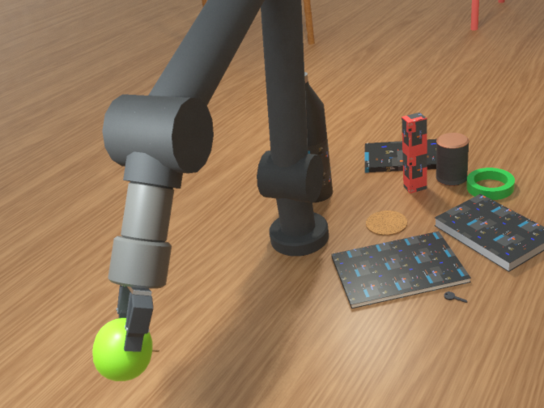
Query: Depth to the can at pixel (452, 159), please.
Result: 4.4 ft
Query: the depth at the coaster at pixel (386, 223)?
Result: 4.3 ft
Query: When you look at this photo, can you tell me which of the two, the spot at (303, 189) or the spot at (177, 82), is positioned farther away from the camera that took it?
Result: The spot at (303, 189)
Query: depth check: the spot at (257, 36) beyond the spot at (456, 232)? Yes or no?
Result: Yes
